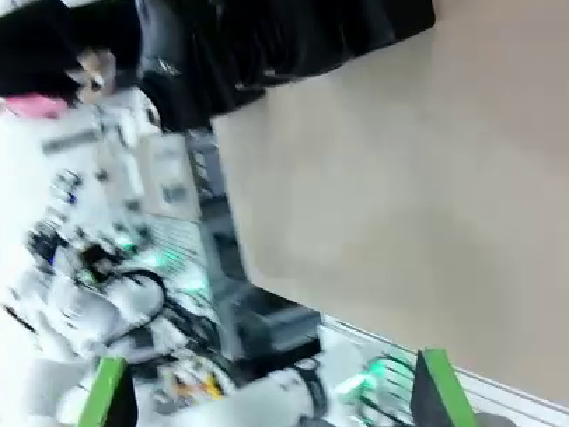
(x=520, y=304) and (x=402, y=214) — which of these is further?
(x=402, y=214)

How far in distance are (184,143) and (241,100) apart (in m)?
1.105

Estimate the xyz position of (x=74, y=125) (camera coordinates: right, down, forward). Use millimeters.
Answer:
(-1733, -748, 3953)

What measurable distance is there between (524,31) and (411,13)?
0.392 feet

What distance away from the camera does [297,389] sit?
38.37 inches

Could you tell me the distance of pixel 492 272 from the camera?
0.497 meters

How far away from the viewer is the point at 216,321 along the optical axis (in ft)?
6.858

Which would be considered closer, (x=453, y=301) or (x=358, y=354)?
(x=453, y=301)

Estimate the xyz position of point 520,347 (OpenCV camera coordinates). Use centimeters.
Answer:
(24.7, 13.7, 47.9)

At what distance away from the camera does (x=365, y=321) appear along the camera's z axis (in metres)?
0.745

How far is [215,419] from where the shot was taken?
88.0 cm

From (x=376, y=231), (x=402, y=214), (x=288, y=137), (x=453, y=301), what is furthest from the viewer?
(x=288, y=137)

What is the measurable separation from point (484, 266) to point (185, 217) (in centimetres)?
171.8

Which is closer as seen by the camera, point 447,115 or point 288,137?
point 447,115

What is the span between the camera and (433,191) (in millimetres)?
552

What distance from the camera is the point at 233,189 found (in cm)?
109.3

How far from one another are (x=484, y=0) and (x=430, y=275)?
0.318 meters

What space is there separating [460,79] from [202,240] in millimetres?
1664

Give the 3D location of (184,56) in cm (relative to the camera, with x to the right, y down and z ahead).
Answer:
(-16.2, -25.8, 79.7)

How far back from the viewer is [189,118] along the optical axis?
2.813 feet

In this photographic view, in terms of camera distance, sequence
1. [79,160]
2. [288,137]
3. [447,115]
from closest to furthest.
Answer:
[447,115] → [288,137] → [79,160]

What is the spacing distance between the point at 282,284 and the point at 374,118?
46.4cm

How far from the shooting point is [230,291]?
6.841 feet
